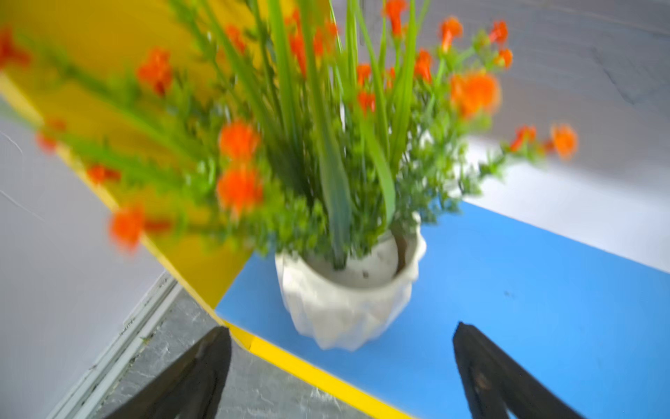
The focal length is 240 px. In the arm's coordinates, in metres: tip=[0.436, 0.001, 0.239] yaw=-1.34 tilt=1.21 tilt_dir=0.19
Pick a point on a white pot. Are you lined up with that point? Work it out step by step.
White pot: pixel (348, 308)
Where the gripper would land if lowered straight down: (321, 377)
Offset right in the image ~ 0.007 m
Offset up in the image ~ 0.017 m
Image right, in the arm's axes = (cos(yaw), sin(yaw)) = (cos(-1.34), sin(-1.34)) = (0.229, -0.973)
Image up, in the arm's axes = (-sin(yaw), cos(yaw)) = (0.973, 0.229)
Move = offset right * image right + offset up * image up = 0.007 * (0.229, -0.973) + 0.017 * (0.973, 0.229) = (0.018, -0.003) m
Target = tip + move = (0.436, 0.001) + (0.018, -0.003) = (0.454, -0.002) m
Length of the move = sqrt(0.018**2 + (-0.003)**2) = 0.018 m
Lined up (within 0.02 m)? 0.018 < 0.02, so yes
